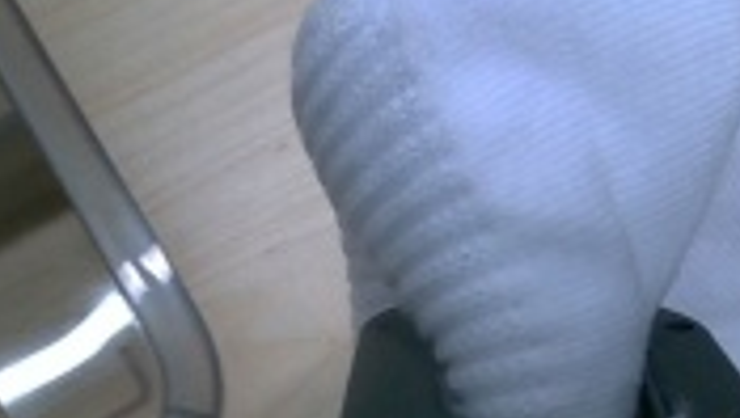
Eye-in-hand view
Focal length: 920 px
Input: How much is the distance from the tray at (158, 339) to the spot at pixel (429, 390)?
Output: about 8.2 centimeters
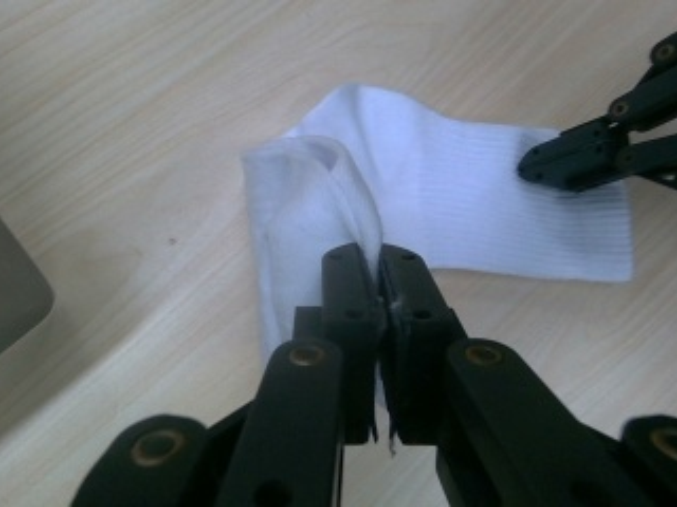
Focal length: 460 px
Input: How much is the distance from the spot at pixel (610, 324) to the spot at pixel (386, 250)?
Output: about 16.7 centimeters
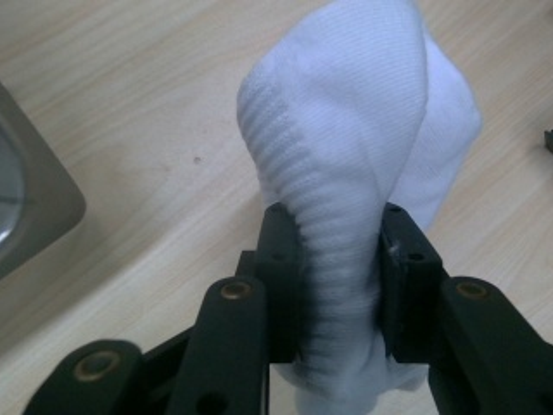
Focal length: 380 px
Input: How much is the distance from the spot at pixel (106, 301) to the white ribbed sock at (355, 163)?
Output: about 14.1 centimeters
